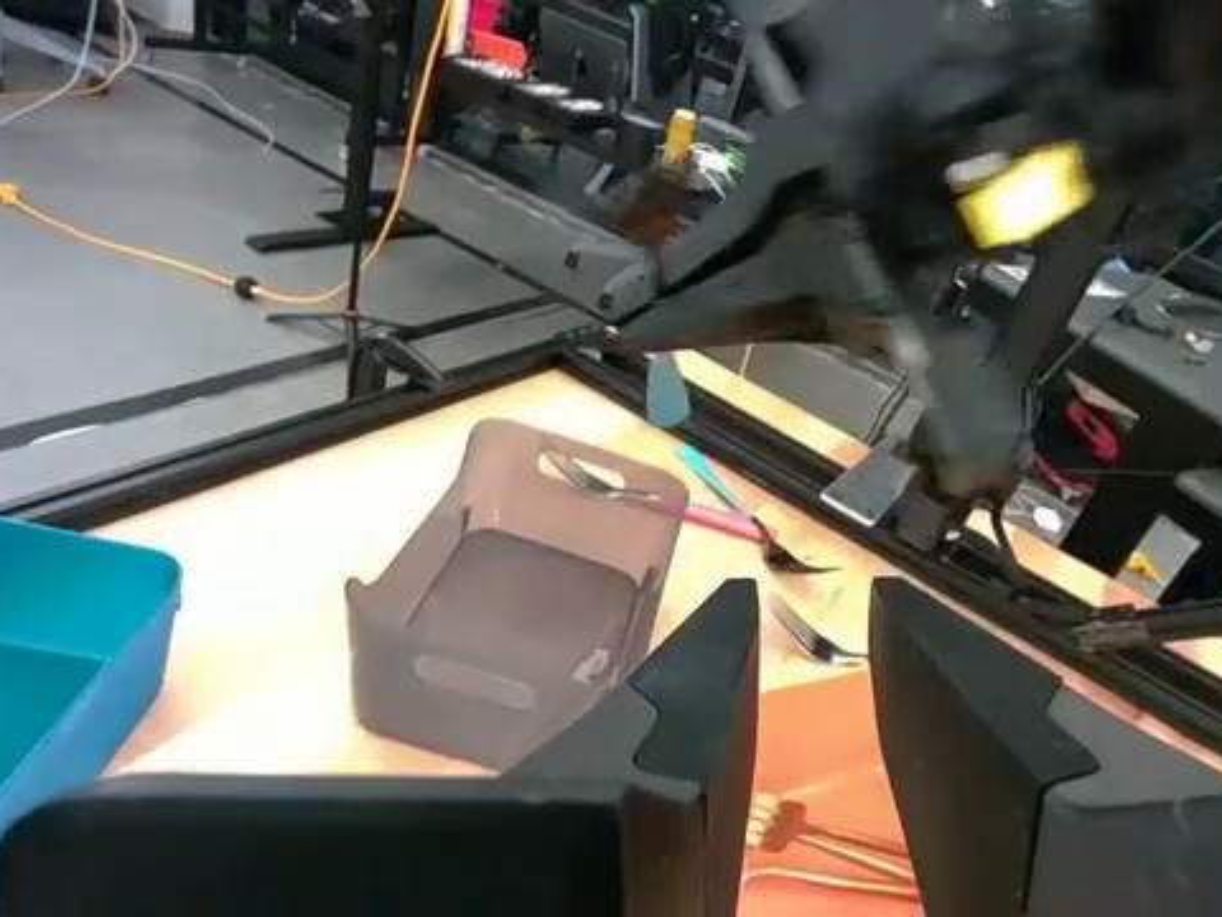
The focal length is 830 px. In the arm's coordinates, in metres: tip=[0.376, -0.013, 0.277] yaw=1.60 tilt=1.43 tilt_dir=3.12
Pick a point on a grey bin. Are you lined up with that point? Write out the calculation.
Grey bin: at (510, 599)
Going straight down, the gripper lands: below the picture
Offset right in the picture ≈ -0.056 m
Offset up in the picture ≈ 0.310 m
Picture right, in the arm's axes = (cos(yaw), sin(yaw)) = (cos(1.60), sin(1.60)) = (-0.029, 1.000)
Picture up, in the arm's axes = (-sin(yaw), cos(yaw)) = (-1.000, -0.029)
Move = offset right × picture right + offset up × picture up = -0.056 × (-0.029, 1.000) + 0.310 × (-1.000, -0.029) = (-0.308, -0.065) m
New position = tip + move = (0.376, -0.013) + (-0.308, -0.065) = (0.068, -0.078) m
Length of the move = √((-0.308)² + (-0.065)²) = 0.315 m
Lined up (within 0.02 m)? 0.315 ≥ 0.02, so no
